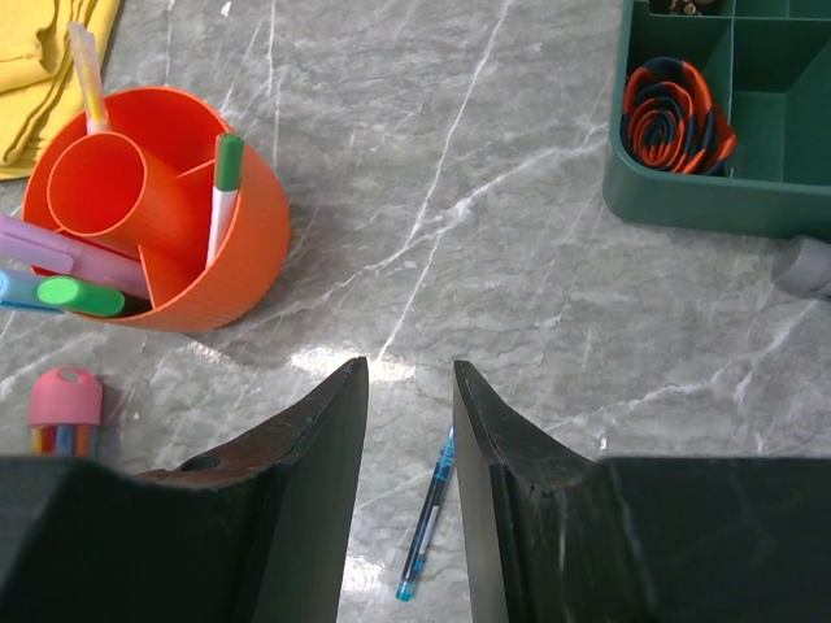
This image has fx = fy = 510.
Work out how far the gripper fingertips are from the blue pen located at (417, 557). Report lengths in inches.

8.4 in

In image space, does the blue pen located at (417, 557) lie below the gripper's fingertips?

yes

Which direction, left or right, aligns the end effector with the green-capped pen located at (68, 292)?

left

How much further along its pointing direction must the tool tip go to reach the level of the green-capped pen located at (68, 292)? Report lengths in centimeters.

8.7 cm

